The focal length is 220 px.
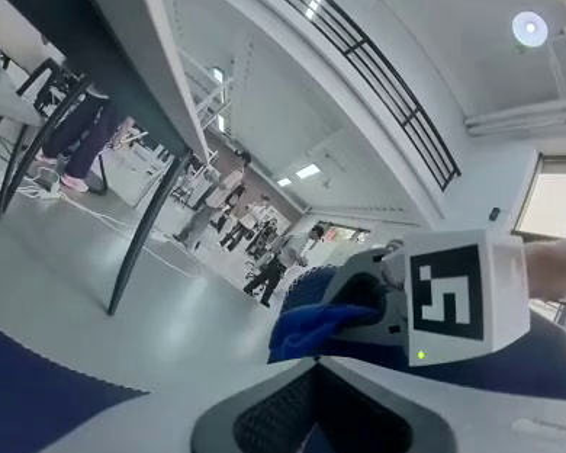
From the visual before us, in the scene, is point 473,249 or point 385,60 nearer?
point 473,249

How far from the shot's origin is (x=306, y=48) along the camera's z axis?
2284mm

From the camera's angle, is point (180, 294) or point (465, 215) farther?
point (465, 215)

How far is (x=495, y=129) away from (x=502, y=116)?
29.8 cm

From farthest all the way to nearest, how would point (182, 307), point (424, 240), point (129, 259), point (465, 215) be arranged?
point (465, 215)
point (182, 307)
point (129, 259)
point (424, 240)

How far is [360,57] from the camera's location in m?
2.658

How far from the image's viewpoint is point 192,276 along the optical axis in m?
1.844

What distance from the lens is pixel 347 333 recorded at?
0.201 meters

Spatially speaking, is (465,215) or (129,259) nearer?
(129,259)

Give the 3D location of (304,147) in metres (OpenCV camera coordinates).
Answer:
(0.413, -1.688, 4.573)

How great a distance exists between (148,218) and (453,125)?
15.823 ft

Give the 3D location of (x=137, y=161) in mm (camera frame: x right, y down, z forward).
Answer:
(-1865, -842, 2609)

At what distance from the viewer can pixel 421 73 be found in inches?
118.53

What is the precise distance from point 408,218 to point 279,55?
3314 mm

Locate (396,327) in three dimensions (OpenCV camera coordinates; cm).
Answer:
(9.9, 8.9, 16.4)

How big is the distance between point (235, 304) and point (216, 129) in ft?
19.897

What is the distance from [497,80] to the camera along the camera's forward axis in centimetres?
257.0

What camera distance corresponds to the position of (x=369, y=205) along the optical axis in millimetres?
4832

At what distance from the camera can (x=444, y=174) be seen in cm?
320.4

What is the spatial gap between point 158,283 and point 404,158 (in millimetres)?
3096

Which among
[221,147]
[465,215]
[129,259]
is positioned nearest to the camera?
[129,259]

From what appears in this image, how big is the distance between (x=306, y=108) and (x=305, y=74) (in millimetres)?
945

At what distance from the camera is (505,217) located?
2.007 m
